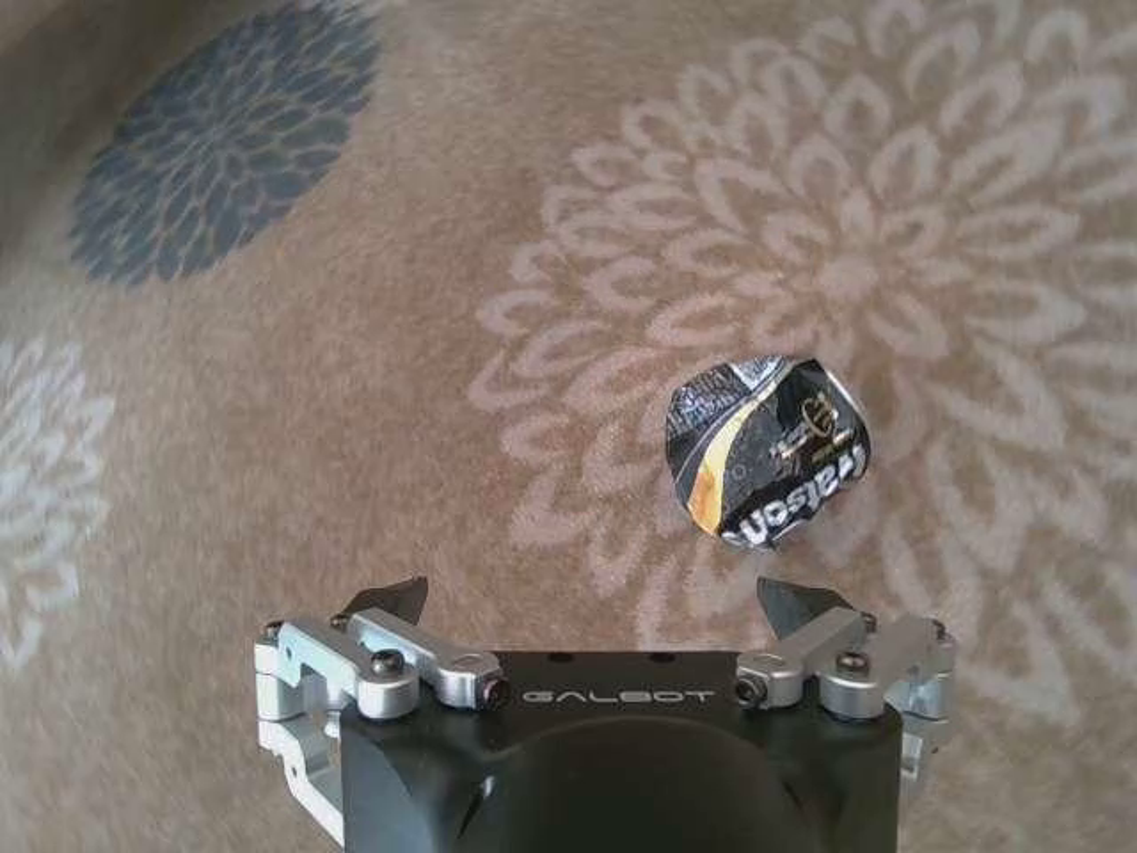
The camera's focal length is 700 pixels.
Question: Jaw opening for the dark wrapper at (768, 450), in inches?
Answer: The dark wrapper at (768, 450) measures 3.7 inches across.

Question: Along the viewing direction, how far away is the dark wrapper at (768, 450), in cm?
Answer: The dark wrapper at (768, 450) sits 32.1 centimetres from the camera.

